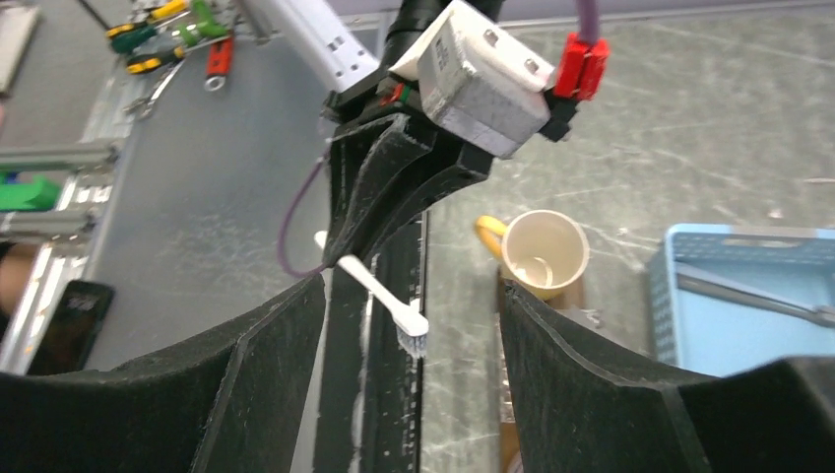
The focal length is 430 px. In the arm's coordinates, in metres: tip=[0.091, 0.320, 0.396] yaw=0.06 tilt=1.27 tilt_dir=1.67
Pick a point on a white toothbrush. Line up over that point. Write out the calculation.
White toothbrush: pixel (413, 324)
Going straight down, the gripper lands at: (423, 311)
Error right in the picture ≈ -0.004 m
Error up in the picture ≈ -0.005 m
Picture right, in the arm's axes = (cos(yaw), sin(yaw)) = (cos(0.06), sin(0.06)) = (0.998, 0.060)
Picture up, in the arm's axes = (-sin(yaw), cos(yaw)) = (-0.060, 0.998)
Move = error right × picture right + error up × picture up = -0.004 × (0.998, 0.060) + (-0.005) × (-0.060, 0.998) = (-0.004, -0.005) m
Goal = tip + move = (0.091, 0.320) + (-0.004, -0.005) = (0.087, 0.315) m
Distance to move = √((-0.004)² + (-0.005)²) = 0.006 m
Lined up before the move (within 0.02 m)? 0.006 < 0.02, so yes
